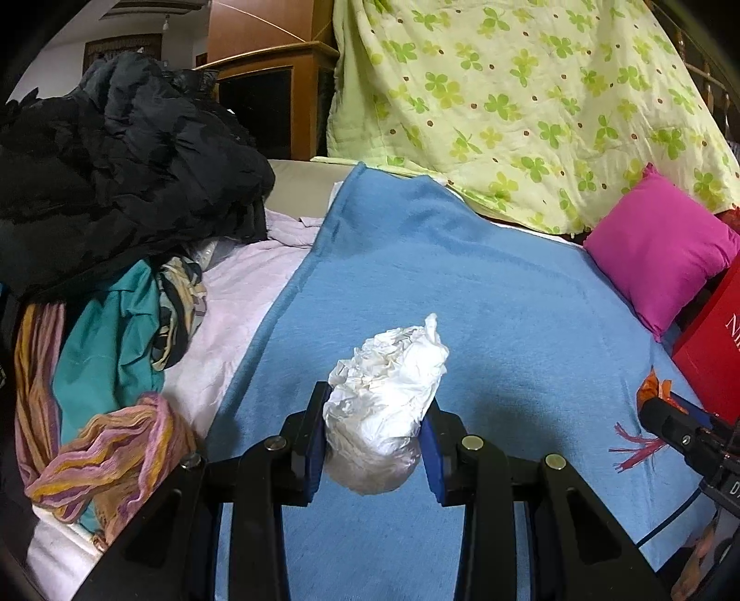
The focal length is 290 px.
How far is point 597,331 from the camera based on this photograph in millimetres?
367

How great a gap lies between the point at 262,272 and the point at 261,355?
0.176 m

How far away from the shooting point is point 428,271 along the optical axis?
45.3 cm

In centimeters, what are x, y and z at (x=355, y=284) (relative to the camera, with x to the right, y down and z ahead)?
(-2.0, -4.7, 41.3)

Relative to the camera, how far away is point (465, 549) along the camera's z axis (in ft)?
0.145

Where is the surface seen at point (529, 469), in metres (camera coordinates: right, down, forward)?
(0.046, 0.043, 0.063)

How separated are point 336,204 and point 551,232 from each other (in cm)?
64.5

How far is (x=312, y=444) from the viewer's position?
0.077 metres

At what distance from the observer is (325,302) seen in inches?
14.90

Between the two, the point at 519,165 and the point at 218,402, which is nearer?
the point at 218,402

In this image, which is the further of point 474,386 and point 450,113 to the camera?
point 450,113

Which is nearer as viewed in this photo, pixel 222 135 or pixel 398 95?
pixel 222 135

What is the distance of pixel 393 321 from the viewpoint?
0.360 m

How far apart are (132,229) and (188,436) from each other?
265 millimetres

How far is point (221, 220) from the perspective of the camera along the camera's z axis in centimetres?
40.1

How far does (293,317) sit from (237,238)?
0.804 ft

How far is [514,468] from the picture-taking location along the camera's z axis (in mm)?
65

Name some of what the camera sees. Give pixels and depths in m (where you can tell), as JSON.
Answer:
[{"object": "pink cushion", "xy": [657, 254]}, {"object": "green clover-print quilt", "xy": [509, 93], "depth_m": 0.621}, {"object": "blue blanket", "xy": [463, 287], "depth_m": 0.425}, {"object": "red box", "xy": [712, 342]}]
